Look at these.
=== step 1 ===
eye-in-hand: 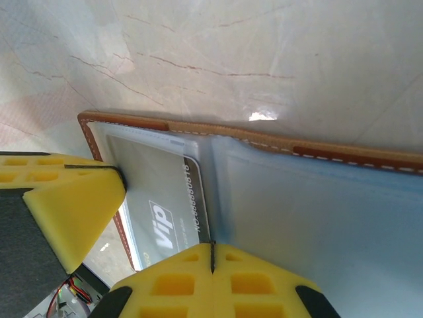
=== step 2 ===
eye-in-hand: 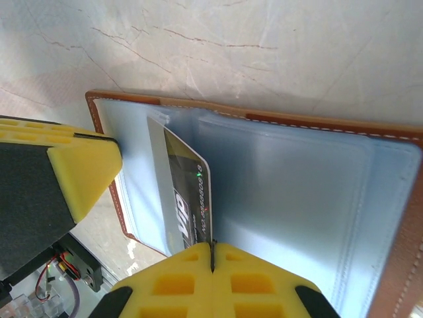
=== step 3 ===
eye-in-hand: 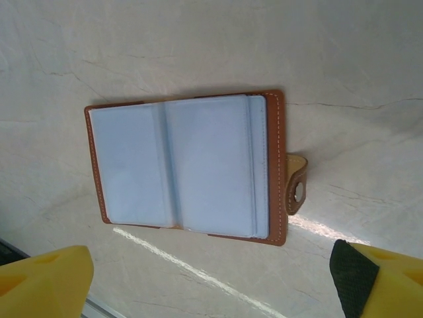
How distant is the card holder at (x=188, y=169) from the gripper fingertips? 0.097 m
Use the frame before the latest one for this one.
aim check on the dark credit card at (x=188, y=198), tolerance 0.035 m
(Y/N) Y
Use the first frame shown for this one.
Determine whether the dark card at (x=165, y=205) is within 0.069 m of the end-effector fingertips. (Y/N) Y
